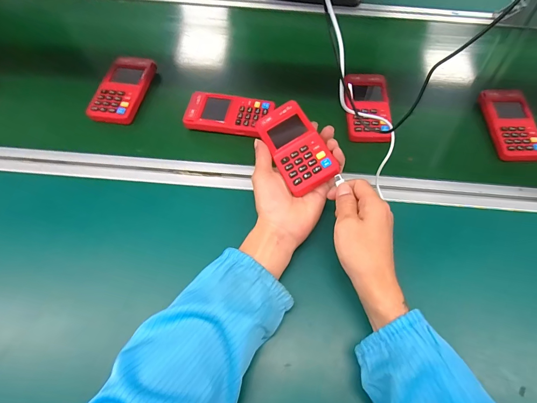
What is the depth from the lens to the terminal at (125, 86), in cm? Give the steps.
Opposite edges: (137, 57), (105, 122)
Physical size across the view: about 12.2 cm
Size in pixels = sqrt((137 - 105)^2 + (122 - 57)^2) = 72 px
Focal length: about 320 px
Depth = focal length * physical size / size in pixels = 320 * 12.2 / 72 = 54.2 cm
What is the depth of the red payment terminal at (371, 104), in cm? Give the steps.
Opposite edges: (368, 73), (368, 142)
Physical size across the view: about 11.4 cm
Size in pixels = 142 - 73 = 69 px
Depth = focal length * physical size / size in pixels = 320 * 11.4 / 69 = 52.9 cm
